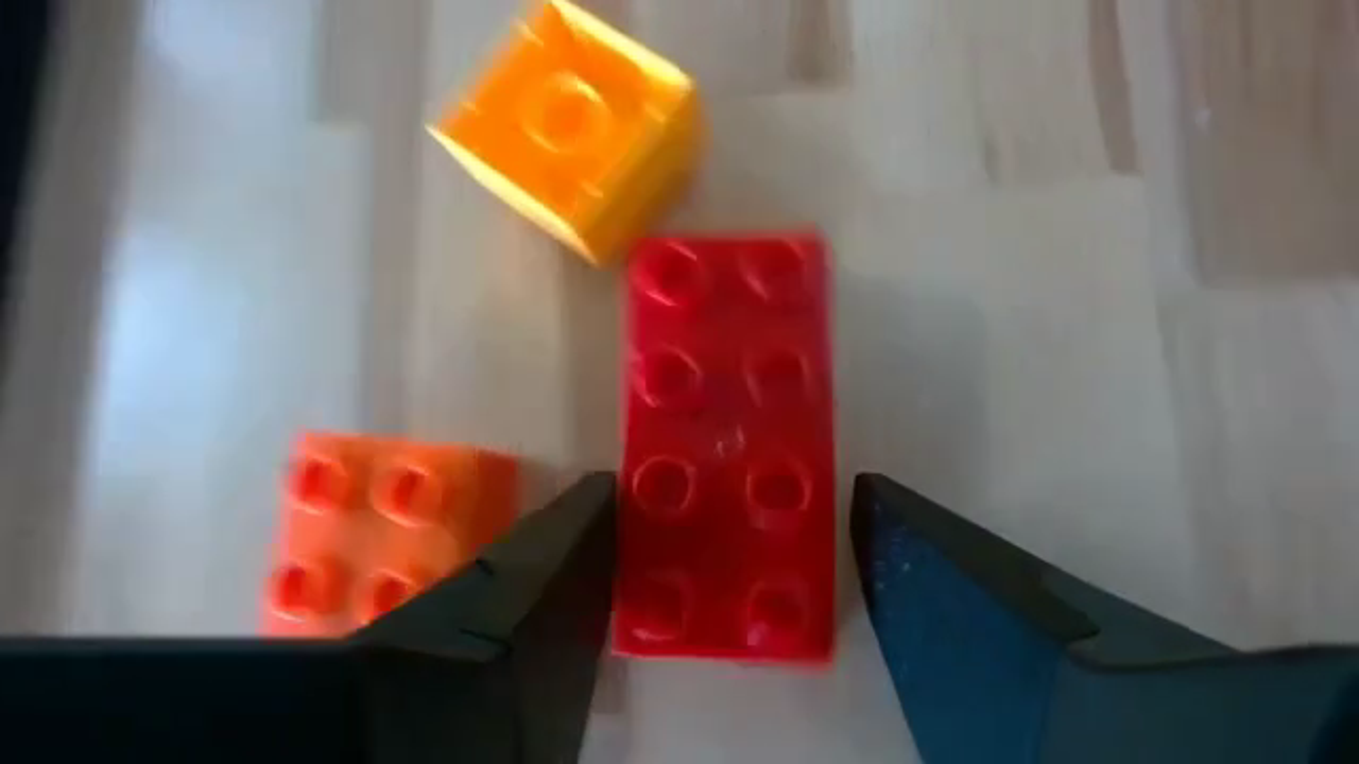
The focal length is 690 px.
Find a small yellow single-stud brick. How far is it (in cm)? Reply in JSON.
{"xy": [574, 130], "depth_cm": 11.2}
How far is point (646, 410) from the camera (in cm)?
10.0
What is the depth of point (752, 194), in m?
0.127
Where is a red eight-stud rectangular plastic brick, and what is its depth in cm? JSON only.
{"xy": [725, 595], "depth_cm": 9.5}
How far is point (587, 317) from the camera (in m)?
0.129
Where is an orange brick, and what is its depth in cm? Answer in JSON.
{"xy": [398, 506], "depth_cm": 10.4}
